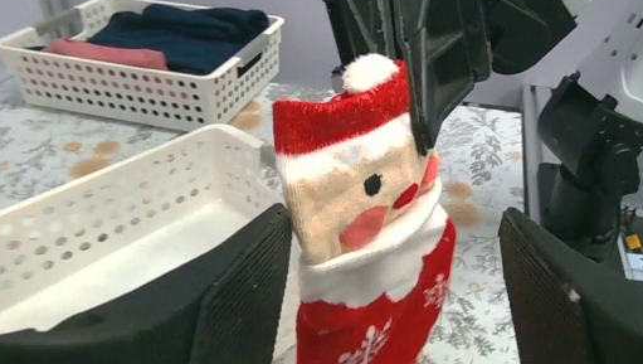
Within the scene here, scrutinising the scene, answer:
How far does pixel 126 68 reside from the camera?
650mm

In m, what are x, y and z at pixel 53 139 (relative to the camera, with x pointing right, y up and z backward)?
(-0.311, 0.052, -0.686)

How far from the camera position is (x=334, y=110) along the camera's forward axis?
159mm

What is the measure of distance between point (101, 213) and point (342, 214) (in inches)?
15.07

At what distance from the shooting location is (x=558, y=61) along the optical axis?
733 millimetres

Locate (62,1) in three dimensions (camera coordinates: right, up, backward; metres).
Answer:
(-0.403, 0.285, -0.900)

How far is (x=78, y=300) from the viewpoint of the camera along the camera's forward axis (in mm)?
479

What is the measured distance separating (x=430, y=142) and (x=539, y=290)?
0.281ft

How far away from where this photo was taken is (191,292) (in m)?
0.09

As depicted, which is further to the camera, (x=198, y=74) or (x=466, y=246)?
(x=198, y=74)

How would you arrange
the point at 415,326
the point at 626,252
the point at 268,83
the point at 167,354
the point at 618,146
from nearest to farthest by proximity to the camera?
the point at 167,354
the point at 415,326
the point at 618,146
the point at 626,252
the point at 268,83

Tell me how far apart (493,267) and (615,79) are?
7.74 inches

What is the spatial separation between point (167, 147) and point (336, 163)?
37.9 cm

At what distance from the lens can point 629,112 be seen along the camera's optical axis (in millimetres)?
397

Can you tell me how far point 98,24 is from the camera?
0.84 meters

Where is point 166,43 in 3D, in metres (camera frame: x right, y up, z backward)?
(-0.207, 0.189, -0.764)

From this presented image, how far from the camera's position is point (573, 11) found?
33.0 centimetres

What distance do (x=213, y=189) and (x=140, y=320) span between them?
1.621 ft

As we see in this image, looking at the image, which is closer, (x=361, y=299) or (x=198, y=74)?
(x=361, y=299)

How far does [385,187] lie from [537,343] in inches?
2.97

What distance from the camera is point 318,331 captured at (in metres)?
0.18

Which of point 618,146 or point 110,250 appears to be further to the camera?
point 110,250

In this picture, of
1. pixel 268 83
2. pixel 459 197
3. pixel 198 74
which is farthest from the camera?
pixel 268 83
